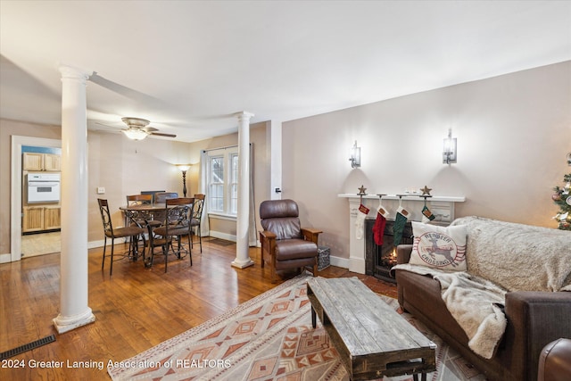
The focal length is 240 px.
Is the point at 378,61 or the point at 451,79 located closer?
the point at 378,61

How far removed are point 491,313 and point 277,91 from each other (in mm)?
2876

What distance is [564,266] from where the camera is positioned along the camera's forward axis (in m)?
1.58

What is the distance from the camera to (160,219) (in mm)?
4457

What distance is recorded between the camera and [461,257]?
7.34ft

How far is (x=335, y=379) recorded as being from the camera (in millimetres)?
1599

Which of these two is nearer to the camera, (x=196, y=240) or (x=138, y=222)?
(x=138, y=222)

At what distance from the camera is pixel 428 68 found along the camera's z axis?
2449mm

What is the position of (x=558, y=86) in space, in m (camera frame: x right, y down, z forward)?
(2.68, -1.02, 2.34)

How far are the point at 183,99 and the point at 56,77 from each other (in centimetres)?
127

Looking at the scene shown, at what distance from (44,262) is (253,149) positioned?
412cm

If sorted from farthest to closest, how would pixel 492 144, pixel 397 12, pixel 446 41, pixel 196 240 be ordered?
pixel 196 240 → pixel 492 144 → pixel 446 41 → pixel 397 12

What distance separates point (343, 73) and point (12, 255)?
6.05 meters

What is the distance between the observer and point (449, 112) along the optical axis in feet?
9.55

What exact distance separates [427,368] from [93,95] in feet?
14.1

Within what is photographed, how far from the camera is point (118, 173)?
5254 millimetres

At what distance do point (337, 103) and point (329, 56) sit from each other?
1.38 meters

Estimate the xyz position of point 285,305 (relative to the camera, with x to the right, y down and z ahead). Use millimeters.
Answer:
(-5, 1248, 2582)

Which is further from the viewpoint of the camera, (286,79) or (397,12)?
(286,79)

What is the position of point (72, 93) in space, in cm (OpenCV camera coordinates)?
(-196, -90, 220)

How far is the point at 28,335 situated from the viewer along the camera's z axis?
208cm

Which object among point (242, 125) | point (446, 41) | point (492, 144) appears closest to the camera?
point (446, 41)

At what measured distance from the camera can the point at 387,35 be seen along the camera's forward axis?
189 cm
